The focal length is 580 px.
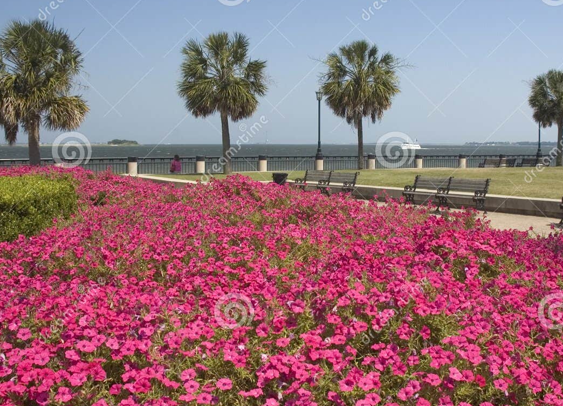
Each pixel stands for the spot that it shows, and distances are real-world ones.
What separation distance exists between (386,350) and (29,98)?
25022 mm

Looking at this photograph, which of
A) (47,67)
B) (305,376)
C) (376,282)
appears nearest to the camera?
(305,376)

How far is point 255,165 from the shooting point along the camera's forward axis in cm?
3432

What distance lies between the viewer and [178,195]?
1156cm

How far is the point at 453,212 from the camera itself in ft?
25.9

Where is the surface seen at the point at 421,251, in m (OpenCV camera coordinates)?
(1.45, 0.50, 5.95)

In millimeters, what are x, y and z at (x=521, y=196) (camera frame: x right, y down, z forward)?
(6753, -186, 16081)

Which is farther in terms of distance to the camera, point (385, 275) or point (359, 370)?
point (385, 275)

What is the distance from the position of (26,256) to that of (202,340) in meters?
3.47

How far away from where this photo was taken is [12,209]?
897 cm

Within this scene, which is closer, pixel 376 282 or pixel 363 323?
pixel 363 323

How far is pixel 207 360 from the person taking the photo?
10.6 ft

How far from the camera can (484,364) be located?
3191 millimetres

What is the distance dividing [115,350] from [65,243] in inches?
126

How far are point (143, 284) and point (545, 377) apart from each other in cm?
302

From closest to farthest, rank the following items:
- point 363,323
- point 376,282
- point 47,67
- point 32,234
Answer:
1. point 363,323
2. point 376,282
3. point 32,234
4. point 47,67

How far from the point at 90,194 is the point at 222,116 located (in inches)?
749

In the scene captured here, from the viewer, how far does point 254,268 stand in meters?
5.10

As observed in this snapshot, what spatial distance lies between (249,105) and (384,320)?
27.5 meters

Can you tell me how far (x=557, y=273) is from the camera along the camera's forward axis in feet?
16.4

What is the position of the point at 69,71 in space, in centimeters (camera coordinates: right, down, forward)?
(-912, -565, 2625)

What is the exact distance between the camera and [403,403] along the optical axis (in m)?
2.87
